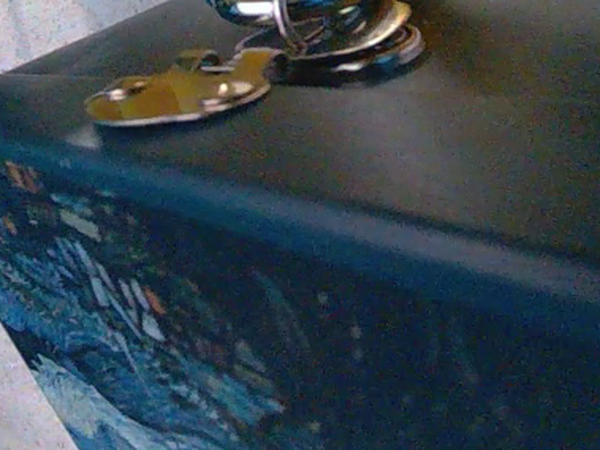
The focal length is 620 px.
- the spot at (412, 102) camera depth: 6.5 cm
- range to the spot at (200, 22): 11.3 cm
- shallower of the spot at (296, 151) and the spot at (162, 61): The spot at (296, 151)
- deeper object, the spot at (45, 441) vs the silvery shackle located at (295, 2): The spot at (45, 441)
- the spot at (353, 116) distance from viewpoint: 6.5 cm
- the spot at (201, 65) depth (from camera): 8.4 cm
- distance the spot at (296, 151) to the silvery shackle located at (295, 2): 2.8 cm
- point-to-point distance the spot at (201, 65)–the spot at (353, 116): 2.9 cm
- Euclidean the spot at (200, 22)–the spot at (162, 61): 2.1 cm
